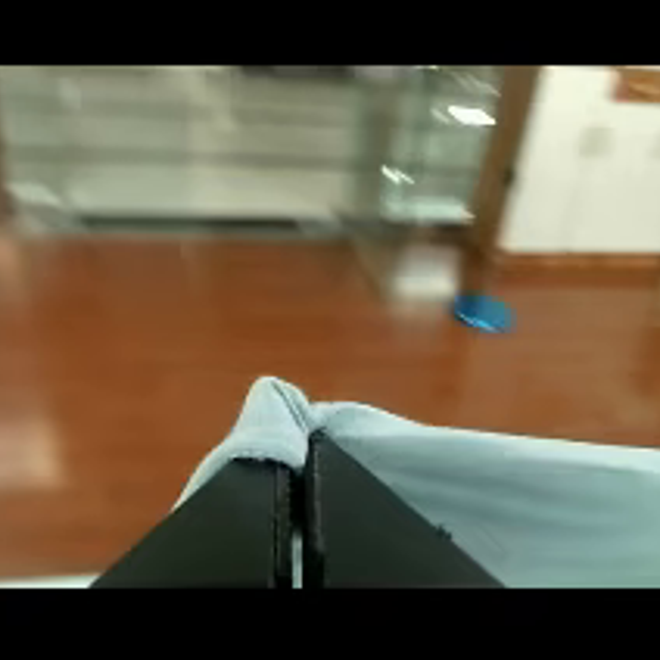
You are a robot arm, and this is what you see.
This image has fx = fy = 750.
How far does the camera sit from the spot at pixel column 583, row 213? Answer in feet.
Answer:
6.9 feet
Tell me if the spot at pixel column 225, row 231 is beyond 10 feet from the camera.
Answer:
No
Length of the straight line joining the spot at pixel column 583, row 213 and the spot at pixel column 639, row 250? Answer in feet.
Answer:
0.8 feet
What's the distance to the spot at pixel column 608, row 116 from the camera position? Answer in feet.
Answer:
6.5 feet
